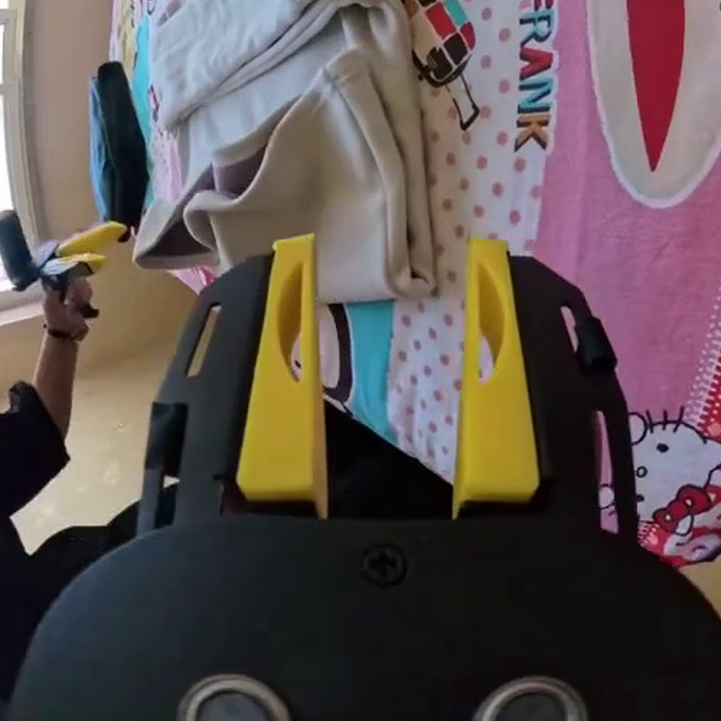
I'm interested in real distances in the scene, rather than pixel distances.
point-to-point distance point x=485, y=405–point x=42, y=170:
131.1 centimeters
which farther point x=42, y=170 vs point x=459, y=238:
point x=42, y=170
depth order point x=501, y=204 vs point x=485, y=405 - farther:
point x=501, y=204
